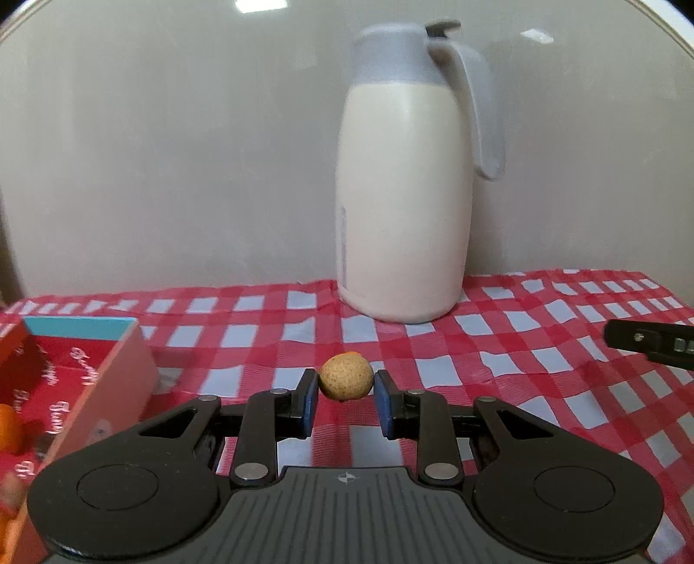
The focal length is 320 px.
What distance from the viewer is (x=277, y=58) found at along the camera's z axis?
295 mm

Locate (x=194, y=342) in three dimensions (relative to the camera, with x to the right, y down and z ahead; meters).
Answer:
(-0.140, 0.040, 0.275)

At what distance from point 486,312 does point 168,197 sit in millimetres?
407

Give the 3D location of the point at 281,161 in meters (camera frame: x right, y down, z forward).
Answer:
(-0.077, -0.164, 0.357)

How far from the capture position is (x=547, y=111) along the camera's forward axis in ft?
1.074

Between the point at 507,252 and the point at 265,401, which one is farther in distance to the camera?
the point at 507,252

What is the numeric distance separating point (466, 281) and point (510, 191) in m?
0.145

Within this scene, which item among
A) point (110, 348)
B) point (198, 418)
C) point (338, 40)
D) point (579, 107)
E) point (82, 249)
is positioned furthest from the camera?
point (82, 249)

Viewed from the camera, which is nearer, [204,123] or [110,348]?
[110,348]

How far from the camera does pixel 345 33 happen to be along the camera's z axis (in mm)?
284

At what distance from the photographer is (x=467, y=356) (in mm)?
253

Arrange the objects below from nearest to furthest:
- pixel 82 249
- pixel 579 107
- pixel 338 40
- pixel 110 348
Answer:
pixel 110 348 < pixel 338 40 < pixel 579 107 < pixel 82 249

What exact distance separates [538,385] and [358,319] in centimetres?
17.1

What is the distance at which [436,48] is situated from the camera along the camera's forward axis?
18.1 cm

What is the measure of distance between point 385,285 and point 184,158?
29.4 cm

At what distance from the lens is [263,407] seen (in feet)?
0.301

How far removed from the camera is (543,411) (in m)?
0.192

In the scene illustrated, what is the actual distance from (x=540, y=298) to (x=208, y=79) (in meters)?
0.469

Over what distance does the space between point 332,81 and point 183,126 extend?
0.189 meters

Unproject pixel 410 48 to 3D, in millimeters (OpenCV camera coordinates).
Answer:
(49, -192, 191)

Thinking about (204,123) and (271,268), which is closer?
(204,123)

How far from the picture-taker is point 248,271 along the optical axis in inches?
16.54

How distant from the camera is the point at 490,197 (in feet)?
1.265
